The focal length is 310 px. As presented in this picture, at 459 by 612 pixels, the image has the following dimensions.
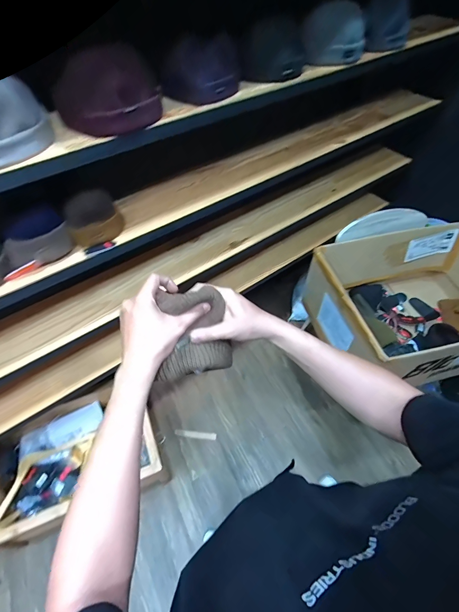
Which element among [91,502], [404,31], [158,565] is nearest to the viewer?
[91,502]

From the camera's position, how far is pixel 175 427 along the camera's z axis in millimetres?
1517

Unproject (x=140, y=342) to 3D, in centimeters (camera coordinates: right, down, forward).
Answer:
(-11.6, 4.7, 40.3)

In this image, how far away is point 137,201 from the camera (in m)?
1.072

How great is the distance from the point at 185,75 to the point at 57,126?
0.265 meters

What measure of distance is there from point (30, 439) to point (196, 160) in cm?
133.2

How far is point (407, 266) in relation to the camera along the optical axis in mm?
1419

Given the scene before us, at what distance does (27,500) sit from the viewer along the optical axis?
1.180 m

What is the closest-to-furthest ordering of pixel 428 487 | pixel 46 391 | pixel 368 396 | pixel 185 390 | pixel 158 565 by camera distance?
pixel 428 487 < pixel 368 396 < pixel 46 391 < pixel 158 565 < pixel 185 390

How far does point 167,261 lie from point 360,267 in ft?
3.098

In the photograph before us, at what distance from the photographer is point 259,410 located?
1.590 meters

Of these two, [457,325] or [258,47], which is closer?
[258,47]

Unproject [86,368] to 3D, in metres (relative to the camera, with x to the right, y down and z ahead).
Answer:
(-0.528, 0.232, 1.144)

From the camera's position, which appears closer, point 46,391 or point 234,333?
point 234,333

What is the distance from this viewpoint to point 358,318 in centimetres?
99.7

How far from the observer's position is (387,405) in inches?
17.40

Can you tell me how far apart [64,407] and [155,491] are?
533mm

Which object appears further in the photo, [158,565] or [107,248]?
[158,565]

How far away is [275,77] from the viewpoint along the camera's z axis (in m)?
0.706

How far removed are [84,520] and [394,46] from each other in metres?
1.241

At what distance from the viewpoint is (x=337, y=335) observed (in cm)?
114.8

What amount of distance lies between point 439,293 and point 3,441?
203.4cm

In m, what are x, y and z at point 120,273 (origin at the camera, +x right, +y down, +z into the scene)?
(-0.394, -0.118, 1.119)
